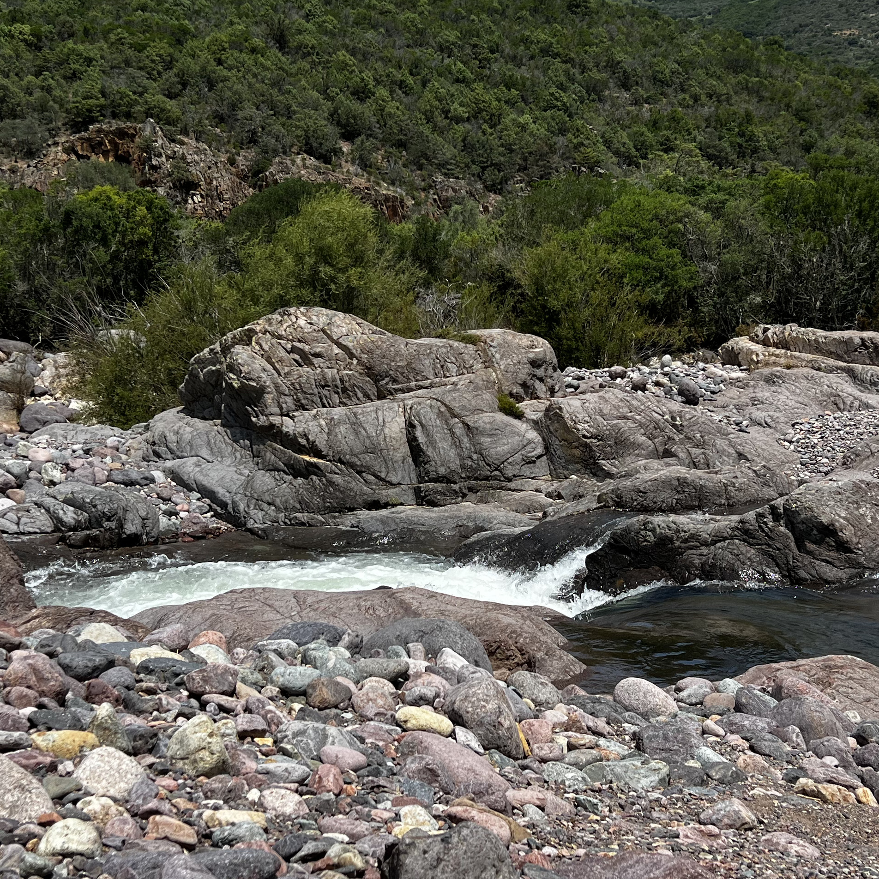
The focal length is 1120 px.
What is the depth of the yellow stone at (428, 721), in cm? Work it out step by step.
Edges: (395, 716), (453, 725)
True span ≈ 32.0 cm
Span in pixels = √((453 − 395)² + (725 − 716)²) = 59 px
Depth = focal length × true span ÷ span in pixels = 1120 × 32.0 ÷ 59 = 607.5 cm
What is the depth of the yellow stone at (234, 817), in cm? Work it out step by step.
Edges: (201, 819), (266, 816)
True span ≈ 25.9 cm
Span in pixels = √((266 − 201)² + (819 − 816)²) = 65 px
Depth = focal length × true span ÷ span in pixels = 1120 × 25.9 ÷ 65 = 446.3 cm
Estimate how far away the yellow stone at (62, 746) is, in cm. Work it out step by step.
Edges: (34, 747), (100, 743)
True span ≈ 29.0 cm
Span in pixels = √((100 − 34)² + (747 − 743)²) = 66 px
Depth = focal length × true span ÷ span in pixels = 1120 × 29.0 ÷ 66 = 492.1 cm
